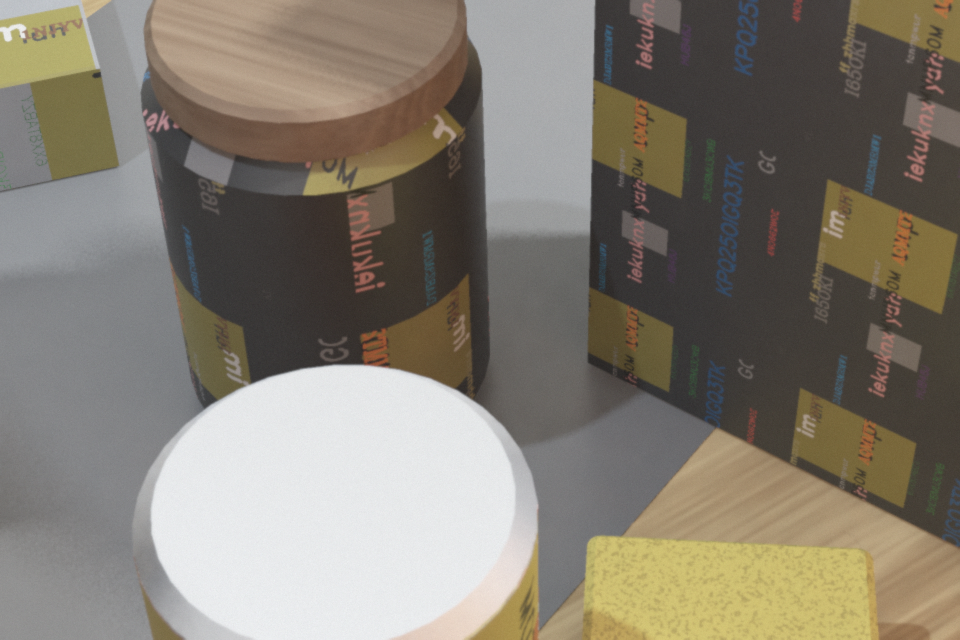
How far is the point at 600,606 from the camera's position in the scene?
446mm

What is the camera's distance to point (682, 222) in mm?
483

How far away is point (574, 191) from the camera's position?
58.9 centimetres

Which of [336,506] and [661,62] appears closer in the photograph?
[336,506]

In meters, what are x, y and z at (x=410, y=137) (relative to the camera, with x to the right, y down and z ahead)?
(-0.015, -0.041, 0.451)

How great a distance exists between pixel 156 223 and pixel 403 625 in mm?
261

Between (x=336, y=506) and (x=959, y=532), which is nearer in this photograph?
(x=336, y=506)

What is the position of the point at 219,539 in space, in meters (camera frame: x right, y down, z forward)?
(-0.046, 0.039, 0.362)

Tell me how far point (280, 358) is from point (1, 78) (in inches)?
5.71

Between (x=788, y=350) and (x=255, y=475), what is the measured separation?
165mm

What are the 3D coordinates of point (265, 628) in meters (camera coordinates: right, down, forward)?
(-0.037, 0.053, 0.348)

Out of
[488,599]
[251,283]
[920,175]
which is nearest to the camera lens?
[488,599]

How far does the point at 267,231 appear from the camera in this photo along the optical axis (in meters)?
0.454

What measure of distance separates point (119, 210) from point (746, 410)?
0.196 m

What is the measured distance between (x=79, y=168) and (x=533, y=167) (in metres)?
0.133

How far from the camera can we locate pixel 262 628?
34.8 centimetres

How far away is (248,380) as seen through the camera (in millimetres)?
495

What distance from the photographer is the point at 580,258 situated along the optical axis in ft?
1.867

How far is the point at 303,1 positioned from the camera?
461 mm

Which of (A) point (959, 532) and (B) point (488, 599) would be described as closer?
(B) point (488, 599)

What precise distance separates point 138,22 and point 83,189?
8.0 cm

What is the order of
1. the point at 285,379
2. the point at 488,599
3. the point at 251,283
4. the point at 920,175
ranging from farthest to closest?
the point at 251,283
the point at 920,175
the point at 285,379
the point at 488,599

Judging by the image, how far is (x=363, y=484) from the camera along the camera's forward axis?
1.213ft
